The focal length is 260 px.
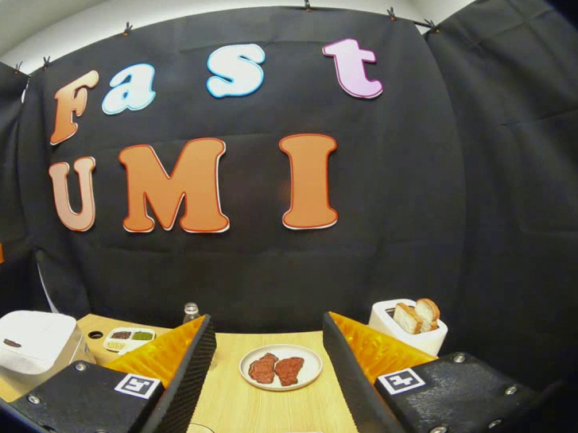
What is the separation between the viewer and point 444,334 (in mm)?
396

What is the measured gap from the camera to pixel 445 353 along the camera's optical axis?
0.683m

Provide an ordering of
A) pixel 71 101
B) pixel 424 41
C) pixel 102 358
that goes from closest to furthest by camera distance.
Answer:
pixel 102 358 → pixel 71 101 → pixel 424 41

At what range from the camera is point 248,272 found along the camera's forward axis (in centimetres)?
73.9

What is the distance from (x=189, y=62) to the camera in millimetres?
660

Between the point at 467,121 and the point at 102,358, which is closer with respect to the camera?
the point at 102,358

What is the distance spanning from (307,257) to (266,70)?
26.61 inches

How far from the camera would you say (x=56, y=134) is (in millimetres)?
637

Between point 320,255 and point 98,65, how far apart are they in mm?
1185

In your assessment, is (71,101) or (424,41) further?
(424,41)

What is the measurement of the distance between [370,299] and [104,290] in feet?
3.088

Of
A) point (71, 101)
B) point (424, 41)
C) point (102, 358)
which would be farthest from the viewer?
point (424, 41)

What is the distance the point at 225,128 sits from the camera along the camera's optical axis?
2.264 ft

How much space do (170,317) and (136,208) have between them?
438 millimetres

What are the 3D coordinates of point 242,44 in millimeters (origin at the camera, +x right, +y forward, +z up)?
(-144, 669, 663)

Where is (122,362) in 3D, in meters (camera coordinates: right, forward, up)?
(-0.071, 0.076, -0.076)

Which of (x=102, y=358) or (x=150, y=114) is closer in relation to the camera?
(x=102, y=358)

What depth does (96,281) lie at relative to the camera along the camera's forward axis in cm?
71.9

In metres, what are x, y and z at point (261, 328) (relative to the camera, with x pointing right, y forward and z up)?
(-0.083, 0.758, -0.419)

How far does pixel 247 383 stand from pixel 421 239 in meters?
0.688

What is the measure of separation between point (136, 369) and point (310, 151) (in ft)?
2.336

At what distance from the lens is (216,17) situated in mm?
653

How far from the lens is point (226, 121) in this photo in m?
0.688
